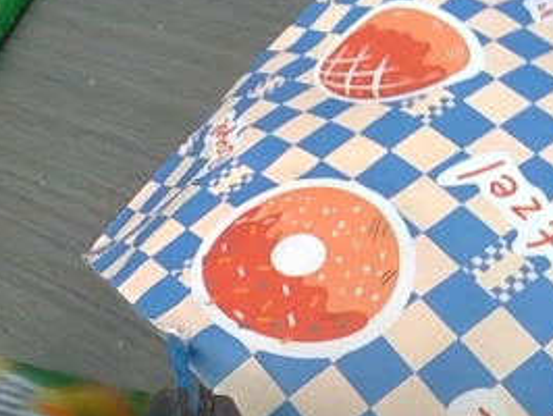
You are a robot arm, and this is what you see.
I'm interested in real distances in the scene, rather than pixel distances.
distance from pixel (x=439, y=348) to pixel (x=65, y=234) is roughly 0.320 m
The estimated distance from pixel (x=383, y=387) to pixel (x=248, y=315) is 0.036 m.
The depth of pixel (x=55, y=344) is 0.432 m.
From where the picture was taken, pixel (x=383, y=387) is about 0.183 m away.
